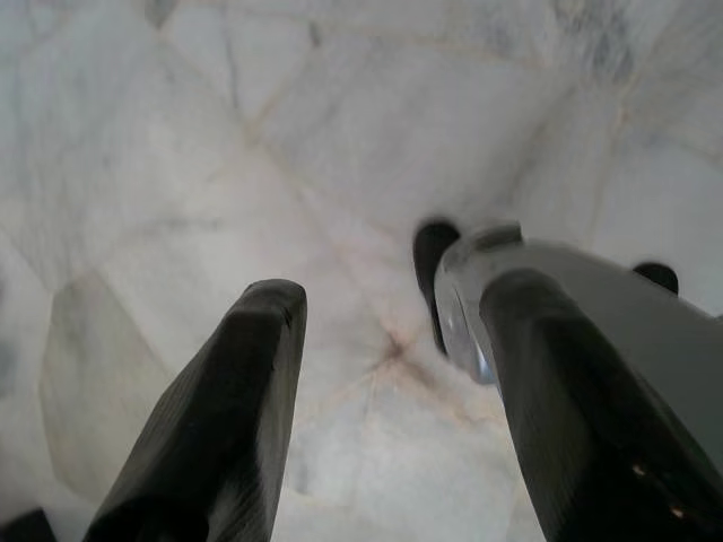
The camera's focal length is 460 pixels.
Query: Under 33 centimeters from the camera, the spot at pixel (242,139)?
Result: No
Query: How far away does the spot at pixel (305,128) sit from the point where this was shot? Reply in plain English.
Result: It's 62.6 centimeters away.
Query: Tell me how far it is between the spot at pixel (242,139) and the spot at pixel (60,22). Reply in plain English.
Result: That's roughly 30.1 centimeters.
